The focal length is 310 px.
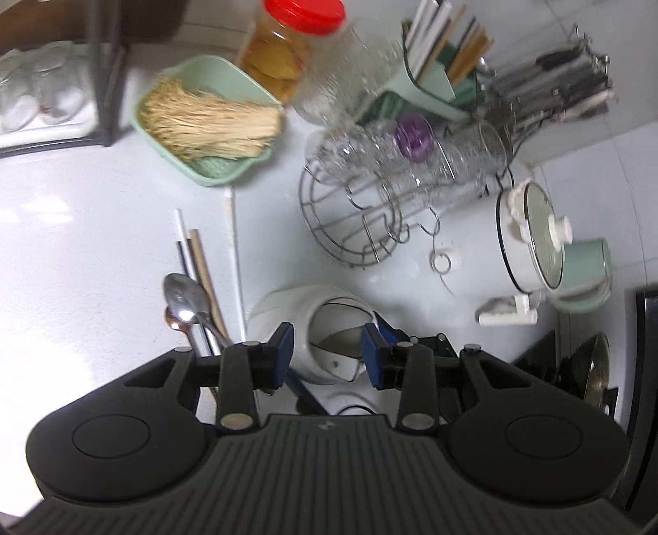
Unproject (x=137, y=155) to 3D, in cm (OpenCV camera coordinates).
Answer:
(-21.0, -11.5, 27.9)

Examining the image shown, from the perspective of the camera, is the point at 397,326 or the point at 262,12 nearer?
the point at 262,12

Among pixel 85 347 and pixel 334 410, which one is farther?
pixel 334 410

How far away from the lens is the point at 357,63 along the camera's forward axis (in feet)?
0.99

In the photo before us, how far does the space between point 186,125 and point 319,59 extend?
0.594 ft

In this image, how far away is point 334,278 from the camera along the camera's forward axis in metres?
0.38

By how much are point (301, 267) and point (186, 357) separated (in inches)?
10.82

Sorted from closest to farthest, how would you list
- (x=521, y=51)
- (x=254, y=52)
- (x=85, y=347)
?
1. (x=85, y=347)
2. (x=254, y=52)
3. (x=521, y=51)

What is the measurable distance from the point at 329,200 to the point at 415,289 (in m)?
0.19

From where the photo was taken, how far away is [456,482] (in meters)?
0.04

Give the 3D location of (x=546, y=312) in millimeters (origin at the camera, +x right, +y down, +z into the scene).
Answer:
(665, 160, 758)

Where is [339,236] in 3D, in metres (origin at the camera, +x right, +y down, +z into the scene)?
(0.014, -0.030, 0.397)

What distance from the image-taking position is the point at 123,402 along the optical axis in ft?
0.18

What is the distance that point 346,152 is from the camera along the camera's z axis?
0.32m

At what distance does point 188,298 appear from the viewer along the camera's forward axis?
0.28 m

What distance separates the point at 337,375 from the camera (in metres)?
0.23

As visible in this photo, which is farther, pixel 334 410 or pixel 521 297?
pixel 521 297

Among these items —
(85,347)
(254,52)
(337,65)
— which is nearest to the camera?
(85,347)

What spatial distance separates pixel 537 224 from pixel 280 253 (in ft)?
1.12

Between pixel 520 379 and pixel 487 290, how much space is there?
0.41 m

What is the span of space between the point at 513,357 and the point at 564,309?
0.595 ft

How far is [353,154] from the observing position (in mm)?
320

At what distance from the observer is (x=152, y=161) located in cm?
28.8
